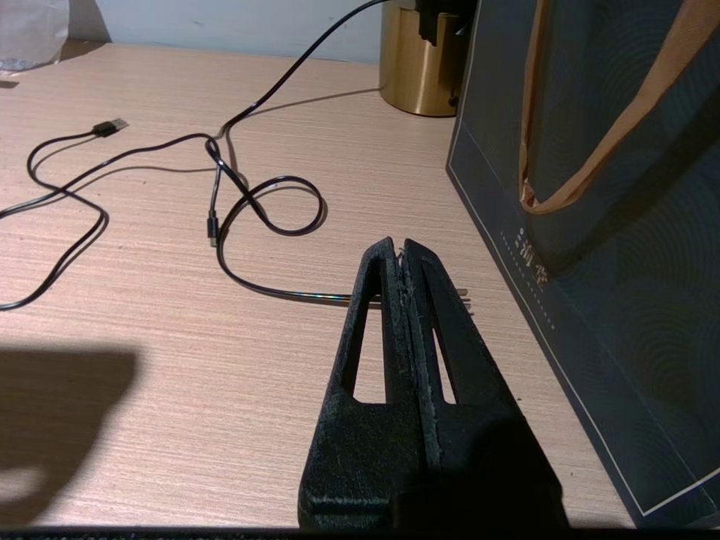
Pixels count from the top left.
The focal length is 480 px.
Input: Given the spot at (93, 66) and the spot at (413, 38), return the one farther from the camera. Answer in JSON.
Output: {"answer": "spot at (93, 66)"}
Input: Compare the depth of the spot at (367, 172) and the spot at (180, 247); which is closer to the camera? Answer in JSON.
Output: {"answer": "spot at (180, 247)"}
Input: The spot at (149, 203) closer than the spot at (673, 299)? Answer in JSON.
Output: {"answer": false}
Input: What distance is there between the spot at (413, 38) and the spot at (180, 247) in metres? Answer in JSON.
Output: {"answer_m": 0.295}
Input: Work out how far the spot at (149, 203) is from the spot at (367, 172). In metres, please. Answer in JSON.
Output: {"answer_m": 0.188}
